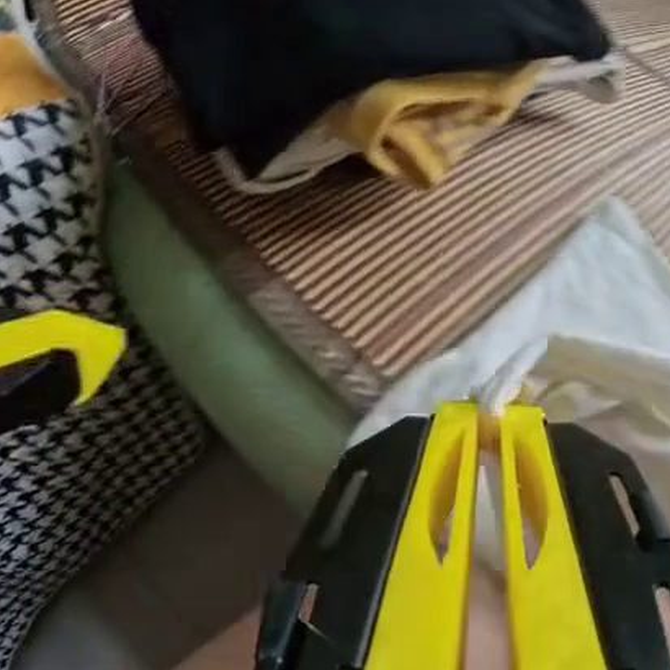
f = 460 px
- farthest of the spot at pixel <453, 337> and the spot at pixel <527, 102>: The spot at pixel <527, 102>.
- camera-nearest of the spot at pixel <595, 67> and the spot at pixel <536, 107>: The spot at pixel <595, 67>.
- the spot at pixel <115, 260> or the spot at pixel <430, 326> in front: The spot at pixel <430, 326>.
